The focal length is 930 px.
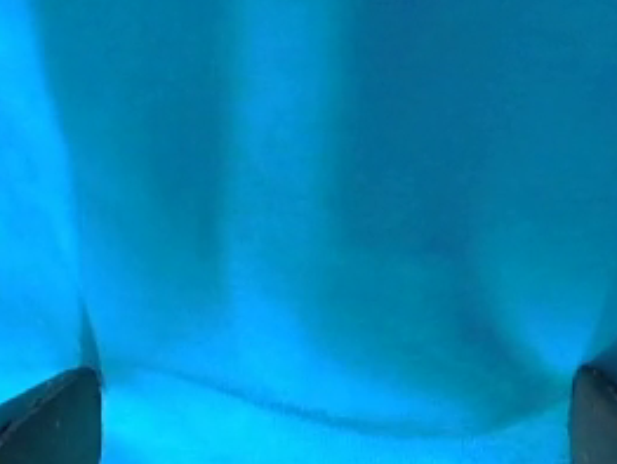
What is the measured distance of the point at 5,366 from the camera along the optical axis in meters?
0.169

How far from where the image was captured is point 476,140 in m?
0.119

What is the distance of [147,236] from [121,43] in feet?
0.099

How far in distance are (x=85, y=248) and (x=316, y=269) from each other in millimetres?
38

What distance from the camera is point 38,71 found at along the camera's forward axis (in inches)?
5.22

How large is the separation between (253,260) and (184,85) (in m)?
0.027

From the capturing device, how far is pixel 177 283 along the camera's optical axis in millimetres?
145

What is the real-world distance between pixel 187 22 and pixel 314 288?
4.1 cm

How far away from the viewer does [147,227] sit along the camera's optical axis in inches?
5.55

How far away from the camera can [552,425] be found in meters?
0.142

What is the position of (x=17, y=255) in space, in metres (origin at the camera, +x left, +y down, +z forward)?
(0.047, 0.004, 0.153)

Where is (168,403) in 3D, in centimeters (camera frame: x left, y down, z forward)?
(2.4, 3.0, 16.1)

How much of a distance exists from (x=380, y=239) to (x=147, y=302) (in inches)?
1.65

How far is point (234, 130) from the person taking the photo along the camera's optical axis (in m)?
0.128

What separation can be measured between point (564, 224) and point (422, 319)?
25mm

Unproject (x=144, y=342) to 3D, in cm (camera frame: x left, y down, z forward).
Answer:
(2.7, 1.8, 15.4)

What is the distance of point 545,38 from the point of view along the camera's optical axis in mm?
110

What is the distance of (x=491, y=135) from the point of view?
0.118m
